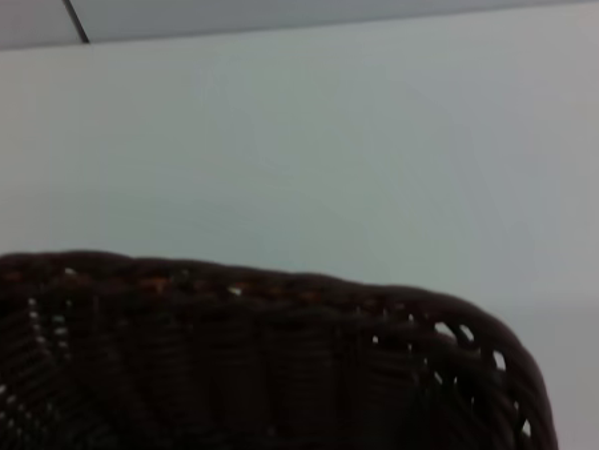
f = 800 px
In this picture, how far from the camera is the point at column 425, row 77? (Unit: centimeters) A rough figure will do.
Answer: 39 centimetres
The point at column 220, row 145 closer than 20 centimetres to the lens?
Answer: nope
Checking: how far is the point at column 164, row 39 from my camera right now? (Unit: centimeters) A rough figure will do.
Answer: 42 centimetres
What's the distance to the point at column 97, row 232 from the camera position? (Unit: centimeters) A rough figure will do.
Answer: 36 centimetres
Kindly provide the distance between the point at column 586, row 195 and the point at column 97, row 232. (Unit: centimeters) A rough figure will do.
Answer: 21 centimetres
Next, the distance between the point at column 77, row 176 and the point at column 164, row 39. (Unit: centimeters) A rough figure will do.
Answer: 9 centimetres
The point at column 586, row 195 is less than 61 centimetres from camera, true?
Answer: yep
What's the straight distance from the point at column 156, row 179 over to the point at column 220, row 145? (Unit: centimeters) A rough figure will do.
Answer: 3 centimetres
